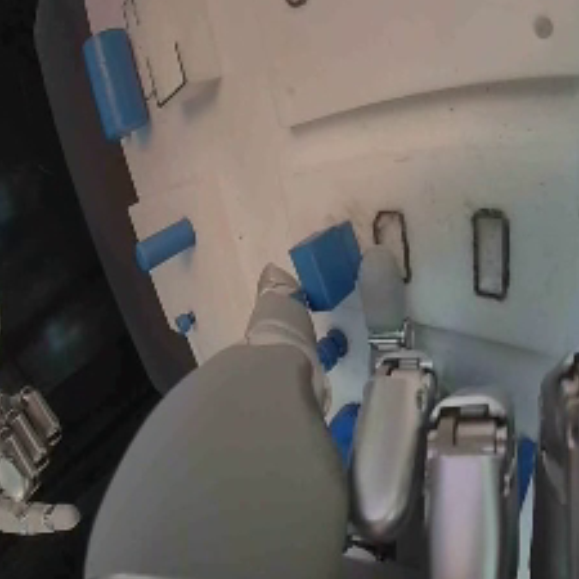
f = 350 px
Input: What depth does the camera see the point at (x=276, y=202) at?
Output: Approx. 17.5 cm.
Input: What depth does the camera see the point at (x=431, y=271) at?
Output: Approx. 11.8 cm.
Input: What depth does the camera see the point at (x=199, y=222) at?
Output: Approx. 22.2 cm.
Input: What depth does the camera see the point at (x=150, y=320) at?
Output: Approx. 43.7 cm.
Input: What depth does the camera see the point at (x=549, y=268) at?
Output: Approx. 8.7 cm.
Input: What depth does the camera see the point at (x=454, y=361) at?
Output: Approx. 13.4 cm.
